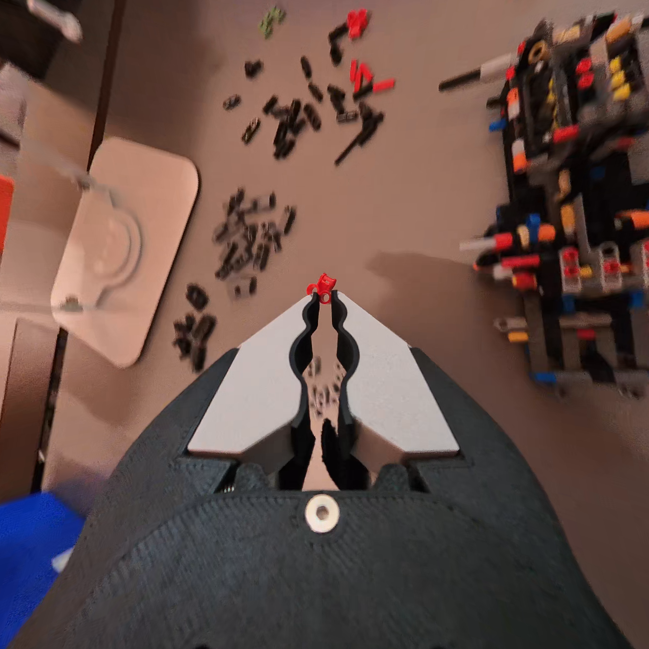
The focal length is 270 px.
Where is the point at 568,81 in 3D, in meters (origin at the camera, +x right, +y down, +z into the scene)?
(0.131, -0.130, 0.146)

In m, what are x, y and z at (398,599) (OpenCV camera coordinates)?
(0.011, 0.040, 0.040)

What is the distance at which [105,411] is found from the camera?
0.989 ft

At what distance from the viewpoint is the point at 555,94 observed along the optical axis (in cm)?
14.4

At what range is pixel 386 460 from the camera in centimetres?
6.5

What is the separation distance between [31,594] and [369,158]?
0.441 m

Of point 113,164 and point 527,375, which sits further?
point 113,164

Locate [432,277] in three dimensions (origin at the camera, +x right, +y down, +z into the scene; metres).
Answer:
(0.076, -0.033, 0.192)

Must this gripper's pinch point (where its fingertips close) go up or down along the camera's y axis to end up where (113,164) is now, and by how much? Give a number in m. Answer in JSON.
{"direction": "up", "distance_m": 0.164}

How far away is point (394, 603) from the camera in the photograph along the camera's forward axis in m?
0.040

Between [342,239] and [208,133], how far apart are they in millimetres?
181

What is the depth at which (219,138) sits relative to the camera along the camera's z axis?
26.0 centimetres

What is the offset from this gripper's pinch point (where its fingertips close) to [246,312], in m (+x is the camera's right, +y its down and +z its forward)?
(-0.070, 0.004, 0.092)

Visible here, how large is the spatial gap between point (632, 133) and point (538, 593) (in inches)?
8.26

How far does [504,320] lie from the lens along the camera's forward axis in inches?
6.55

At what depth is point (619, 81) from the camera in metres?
0.137

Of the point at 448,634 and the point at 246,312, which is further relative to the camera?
the point at 246,312

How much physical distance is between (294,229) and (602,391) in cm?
23.2

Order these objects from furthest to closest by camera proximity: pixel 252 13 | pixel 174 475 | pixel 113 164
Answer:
pixel 113 164 → pixel 252 13 → pixel 174 475

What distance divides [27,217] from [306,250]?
1.366ft

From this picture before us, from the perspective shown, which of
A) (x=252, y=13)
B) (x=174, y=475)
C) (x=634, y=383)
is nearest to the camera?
(x=174, y=475)

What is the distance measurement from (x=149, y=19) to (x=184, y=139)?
15.7cm

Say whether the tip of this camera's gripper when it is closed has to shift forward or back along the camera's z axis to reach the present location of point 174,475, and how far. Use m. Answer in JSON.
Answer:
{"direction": "back", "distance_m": 0.093}

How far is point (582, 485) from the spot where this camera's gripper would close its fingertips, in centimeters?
18.7

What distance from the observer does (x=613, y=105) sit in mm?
115

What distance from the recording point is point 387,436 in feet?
0.217

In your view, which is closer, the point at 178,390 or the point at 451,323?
the point at 451,323
